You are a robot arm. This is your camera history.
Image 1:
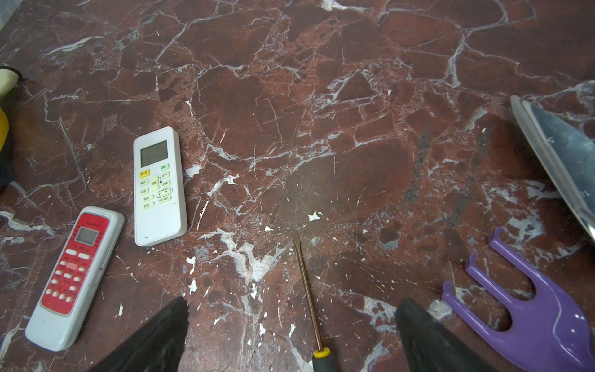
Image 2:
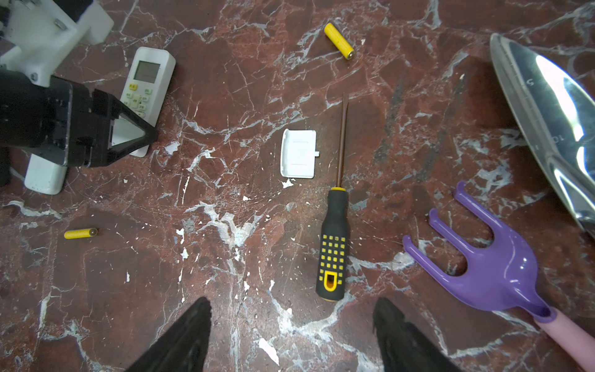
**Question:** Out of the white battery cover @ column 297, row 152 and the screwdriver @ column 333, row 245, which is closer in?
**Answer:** the screwdriver

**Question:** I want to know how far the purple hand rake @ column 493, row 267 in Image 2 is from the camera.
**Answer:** around 171 millimetres

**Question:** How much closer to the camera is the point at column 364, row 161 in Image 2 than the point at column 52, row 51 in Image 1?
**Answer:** 170 millimetres

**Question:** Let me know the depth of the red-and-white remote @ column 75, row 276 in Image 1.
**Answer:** around 227 millimetres

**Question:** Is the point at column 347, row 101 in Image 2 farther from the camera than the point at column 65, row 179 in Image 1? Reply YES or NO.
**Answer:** NO

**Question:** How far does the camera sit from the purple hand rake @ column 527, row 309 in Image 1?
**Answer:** around 164 millimetres

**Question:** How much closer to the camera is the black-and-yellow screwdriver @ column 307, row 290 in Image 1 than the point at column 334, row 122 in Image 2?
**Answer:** 30 millimetres

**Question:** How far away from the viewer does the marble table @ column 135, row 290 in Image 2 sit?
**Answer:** around 252 millimetres

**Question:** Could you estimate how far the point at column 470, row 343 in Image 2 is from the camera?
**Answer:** around 175 millimetres

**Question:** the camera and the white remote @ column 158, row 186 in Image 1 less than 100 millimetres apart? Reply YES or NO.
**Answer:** NO

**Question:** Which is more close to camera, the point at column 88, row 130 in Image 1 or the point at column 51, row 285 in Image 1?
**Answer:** the point at column 51, row 285 in Image 1

